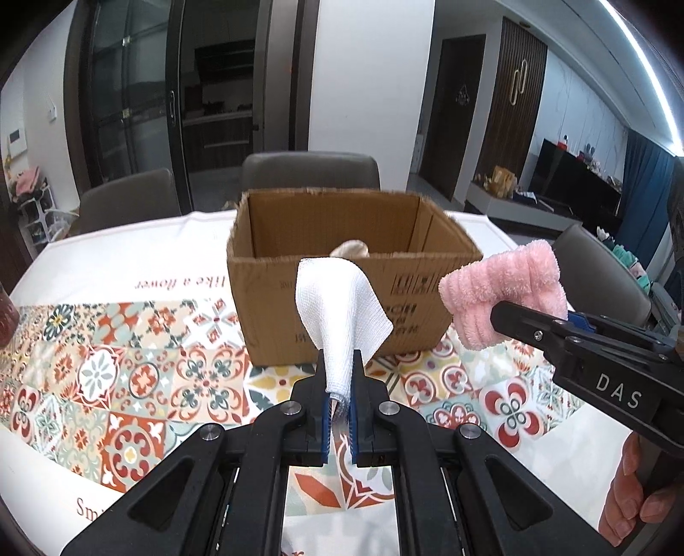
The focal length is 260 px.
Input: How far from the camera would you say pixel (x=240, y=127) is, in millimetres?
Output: 2543 mm
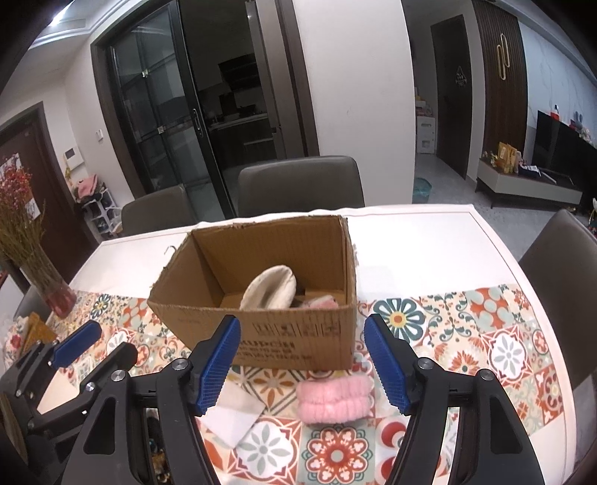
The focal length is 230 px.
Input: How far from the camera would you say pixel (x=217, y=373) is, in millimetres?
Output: 83 mm
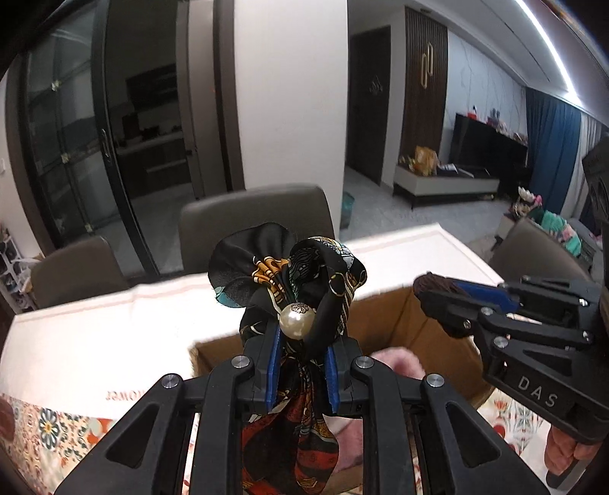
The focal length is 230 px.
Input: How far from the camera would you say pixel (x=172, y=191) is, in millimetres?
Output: 2700 mm
